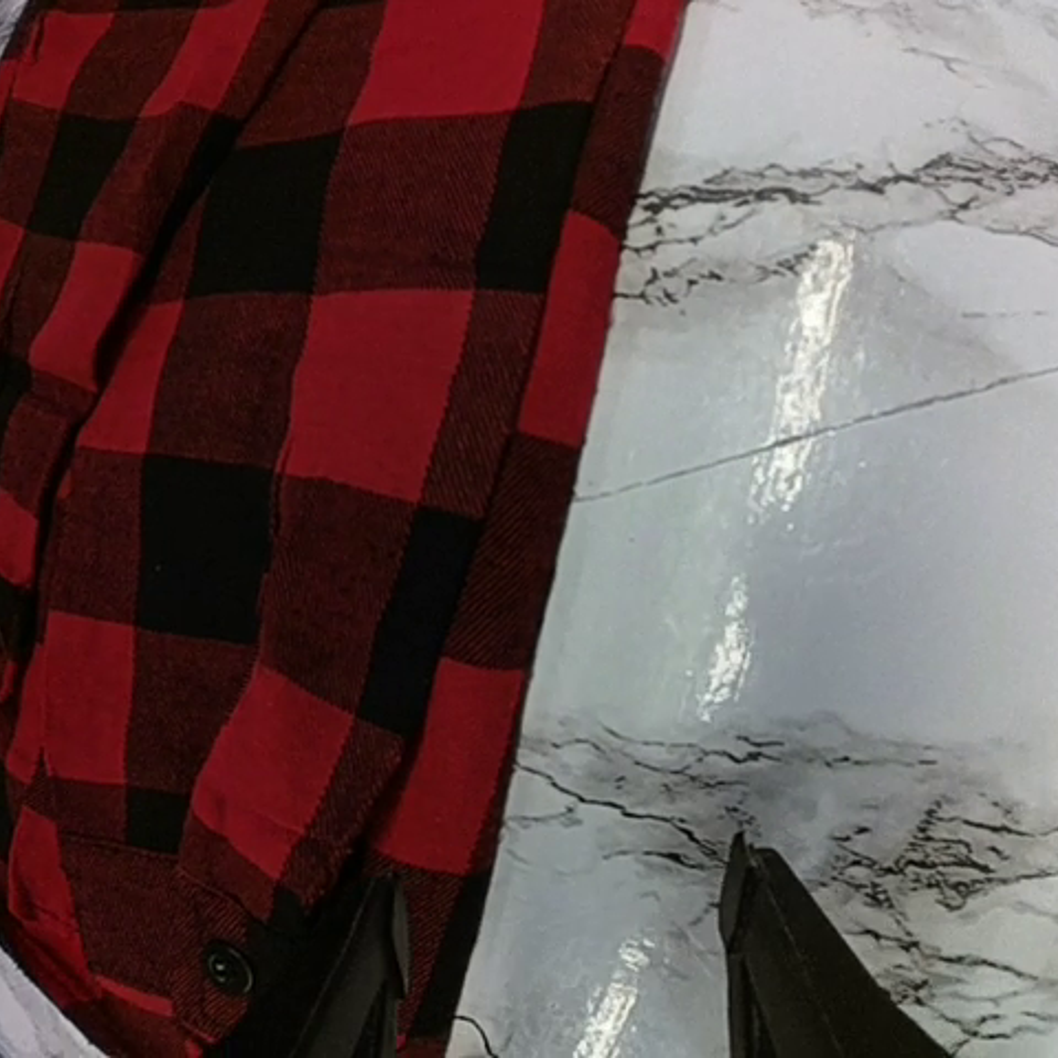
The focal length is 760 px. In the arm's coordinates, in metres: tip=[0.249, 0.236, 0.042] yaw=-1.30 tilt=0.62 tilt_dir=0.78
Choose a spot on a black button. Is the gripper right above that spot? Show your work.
Black button: at (230, 970)
Going straight down, the gripper lands at: (606, 833)
Offset right in the picture ≈ -0.068 m
Offset up in the picture ≈ -0.033 m
Picture right, in the arm's axes = (cos(yaw), sin(yaw)) = (cos(-1.30), sin(-1.30)) = (0.267, -0.964)
Picture up, in the arm's axes = (-sin(yaw), cos(yaw)) = (0.964, 0.267)
Move = offset right · picture right + offset up · picture up = -0.068 · (0.267, -0.964) + (-0.033) · (0.964, 0.267) = (-0.050, 0.057) m
Target = tip + move = (0.249, 0.236) + (-0.050, 0.057) = (0.199, 0.293) m
Length of the move = √((-0.050)² + 0.057²) = 0.076 m
Lined up (within 0.02 m)? 0.076 ≥ 0.02, so no
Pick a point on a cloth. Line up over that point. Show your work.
Cloth: at (243, 395)
Going straight down, the gripper lands at: (606, 833)
Offset right in the picture ≈ -0.071 m
Offset up in the picture ≈ 0.082 m
Picture right, in the arm's axes = (cos(yaw), sin(yaw)) = (cos(-1.30), sin(-1.30)) = (0.267, -0.964)
Picture up, in the arm's axes = (-sin(yaw), cos(yaw)) = (0.964, 0.267)
Move = offset right · picture right + offset up · picture up = -0.071 · (0.267, -0.964) + 0.082 · (0.964, 0.267) = (0.060, 0.090) m
Target = tip + move = (0.249, 0.236) + (0.060, 0.090) = (0.309, 0.326) m
Length of the move = √(0.060² + 0.090²) = 0.108 m
Lined up already (within 0.02 m)? 0.108 ≥ 0.02, so no
